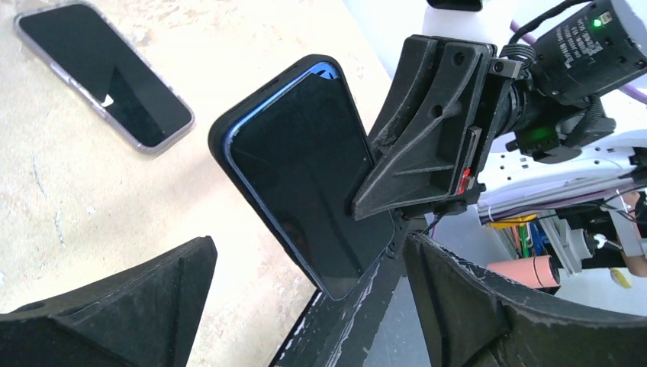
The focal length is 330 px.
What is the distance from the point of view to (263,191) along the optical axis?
0.514 feet

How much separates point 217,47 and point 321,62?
1.075 ft

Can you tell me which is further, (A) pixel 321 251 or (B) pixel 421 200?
(B) pixel 421 200

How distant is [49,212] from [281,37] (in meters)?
0.395

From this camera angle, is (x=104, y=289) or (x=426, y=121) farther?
(x=426, y=121)

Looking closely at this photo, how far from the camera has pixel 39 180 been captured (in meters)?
0.258

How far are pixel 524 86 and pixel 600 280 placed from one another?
8.318 ft

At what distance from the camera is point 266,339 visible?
353 mm

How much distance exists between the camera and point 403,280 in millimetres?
541

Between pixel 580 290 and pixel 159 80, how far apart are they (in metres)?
2.756

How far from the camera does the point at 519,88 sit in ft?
0.795

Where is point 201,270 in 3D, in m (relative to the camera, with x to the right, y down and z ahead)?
(-0.051, 0.033, 0.131)

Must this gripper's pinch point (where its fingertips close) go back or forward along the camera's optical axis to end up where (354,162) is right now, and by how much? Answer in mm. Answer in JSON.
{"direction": "forward", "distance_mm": 43}

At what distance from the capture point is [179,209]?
328 mm

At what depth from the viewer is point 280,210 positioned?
167mm

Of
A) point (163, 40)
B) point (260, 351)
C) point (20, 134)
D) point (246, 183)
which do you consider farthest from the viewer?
point (163, 40)

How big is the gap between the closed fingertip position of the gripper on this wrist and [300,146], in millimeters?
47

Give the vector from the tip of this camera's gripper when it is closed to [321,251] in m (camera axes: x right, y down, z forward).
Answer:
(0.004, 0.014, 0.050)

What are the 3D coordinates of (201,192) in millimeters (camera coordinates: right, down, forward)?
(-135, 6, 350)

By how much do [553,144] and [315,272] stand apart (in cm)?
23.5

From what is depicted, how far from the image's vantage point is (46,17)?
289 millimetres

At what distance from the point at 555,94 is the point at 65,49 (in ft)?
1.339

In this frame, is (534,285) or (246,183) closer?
(246,183)

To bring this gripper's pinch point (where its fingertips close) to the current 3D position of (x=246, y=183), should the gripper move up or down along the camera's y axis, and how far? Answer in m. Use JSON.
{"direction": "up", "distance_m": 0.027}

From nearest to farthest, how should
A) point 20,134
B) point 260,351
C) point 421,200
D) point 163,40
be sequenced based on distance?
point 421,200
point 20,134
point 260,351
point 163,40

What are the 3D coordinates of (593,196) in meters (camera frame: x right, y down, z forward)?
(0.569, 0.020, 0.697)

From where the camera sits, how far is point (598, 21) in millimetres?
202
